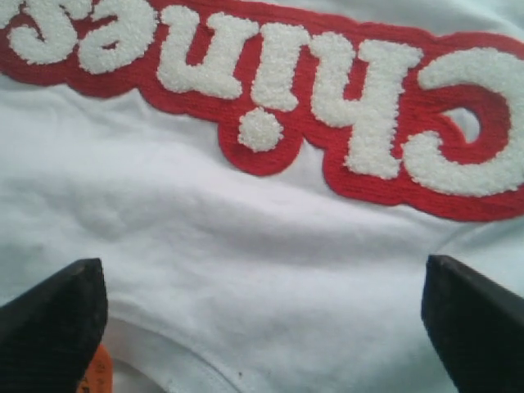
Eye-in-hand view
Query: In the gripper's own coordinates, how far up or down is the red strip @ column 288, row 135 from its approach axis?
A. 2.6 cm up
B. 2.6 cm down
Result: A. 2.6 cm up
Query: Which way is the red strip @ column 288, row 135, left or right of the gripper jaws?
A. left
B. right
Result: B. right
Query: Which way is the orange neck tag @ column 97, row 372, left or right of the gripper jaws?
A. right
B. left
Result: B. left
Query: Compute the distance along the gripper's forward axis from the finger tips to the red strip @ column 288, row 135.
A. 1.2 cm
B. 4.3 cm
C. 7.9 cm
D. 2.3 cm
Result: C. 7.9 cm
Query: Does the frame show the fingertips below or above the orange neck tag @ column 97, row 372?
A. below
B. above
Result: B. above
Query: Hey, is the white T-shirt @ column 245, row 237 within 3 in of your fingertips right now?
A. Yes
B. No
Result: A. Yes
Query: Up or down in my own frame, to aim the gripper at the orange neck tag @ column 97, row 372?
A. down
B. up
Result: A. down
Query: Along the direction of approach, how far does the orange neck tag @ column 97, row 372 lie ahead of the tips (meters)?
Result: 0.011 m.
